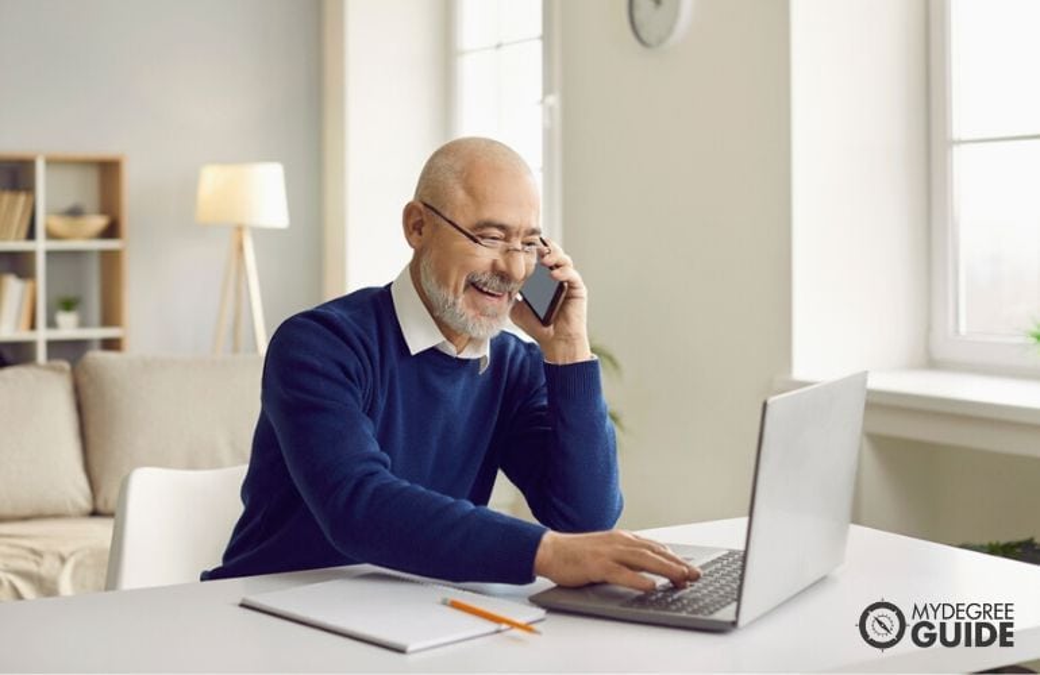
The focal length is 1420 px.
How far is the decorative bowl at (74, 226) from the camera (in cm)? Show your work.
Edge pixels: (45, 224), (110, 223)
Actual span parallel to the image plane ≈ 26.6 cm
Span in pixels = √((110 - 45)² + (224 - 223)²) = 65 px
Distance from the camera = focal length × actual span / span in pixels = 1420 × 26.6 / 65 = 581.1 cm
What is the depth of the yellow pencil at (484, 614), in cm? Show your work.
Edge pixels: (442, 600), (538, 633)
Actual span parallel to the image plane ≈ 10.5 cm
Span in pixels = √((538 - 442)² + (633 - 600)²) = 102 px
Distance from the camera = focal length × actual span / span in pixels = 1420 × 10.5 / 102 = 146.2 cm
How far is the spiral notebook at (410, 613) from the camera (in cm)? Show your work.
Edge pixels: (240, 601), (544, 616)
Actual span parallel to the image plane ≈ 32.2 cm
Span in pixels = √((544 - 240)² + (616 - 601)²) = 304 px
Distance from the camera = focal length × actual span / span in pixels = 1420 × 32.2 / 304 = 150.4 cm
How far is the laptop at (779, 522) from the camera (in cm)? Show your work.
Edge pixels: (573, 614), (864, 372)
Actual span parallel to the image plane ≈ 40.7 cm
Span in pixels = √((864 - 573)² + (614 - 372)²) = 378 px
Distance from the camera = focal length × actual span / span in pixels = 1420 × 40.7 / 378 = 152.9 cm
